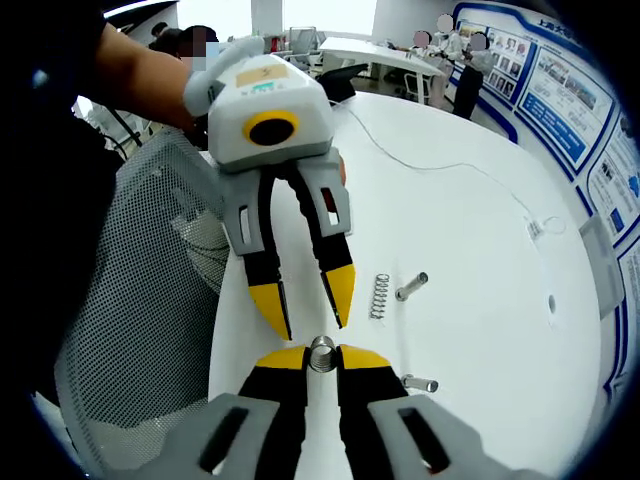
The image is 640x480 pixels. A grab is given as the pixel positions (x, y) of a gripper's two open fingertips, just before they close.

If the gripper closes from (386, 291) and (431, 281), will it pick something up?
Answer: Yes

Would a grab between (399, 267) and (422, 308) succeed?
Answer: Yes

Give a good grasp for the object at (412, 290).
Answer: [[402, 270], [418, 305]]

